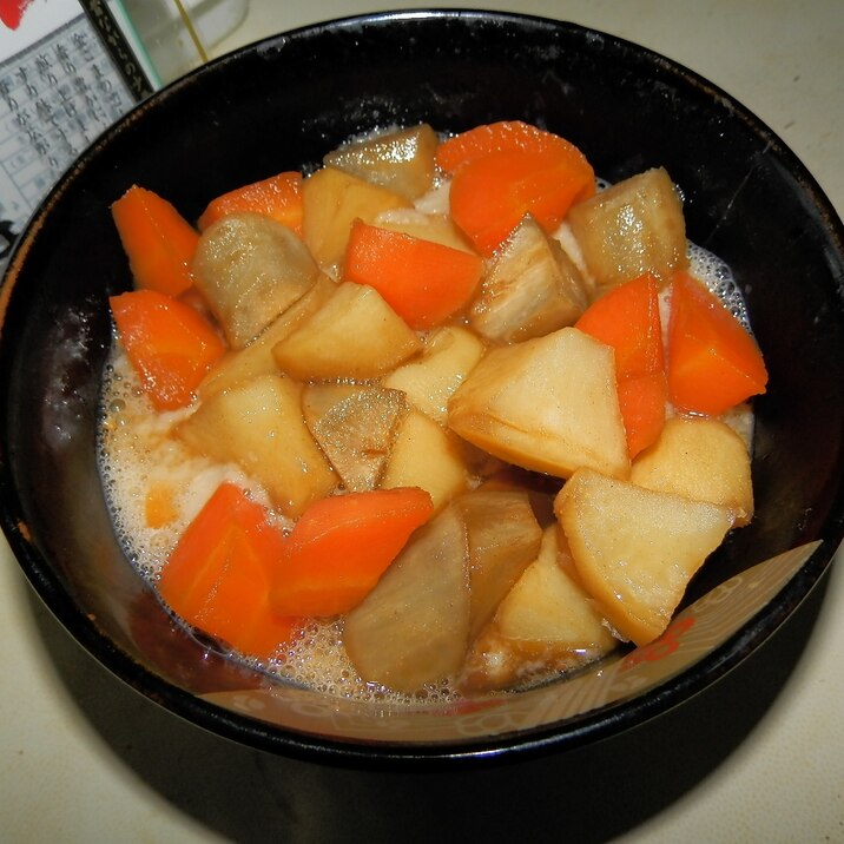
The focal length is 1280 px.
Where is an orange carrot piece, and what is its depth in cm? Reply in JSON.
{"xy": [634, 354], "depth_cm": 25.8}
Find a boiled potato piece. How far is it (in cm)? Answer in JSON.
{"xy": [416, 611], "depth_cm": 23.4}
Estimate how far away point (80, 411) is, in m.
0.272
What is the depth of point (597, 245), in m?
0.280
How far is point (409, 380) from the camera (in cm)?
26.1
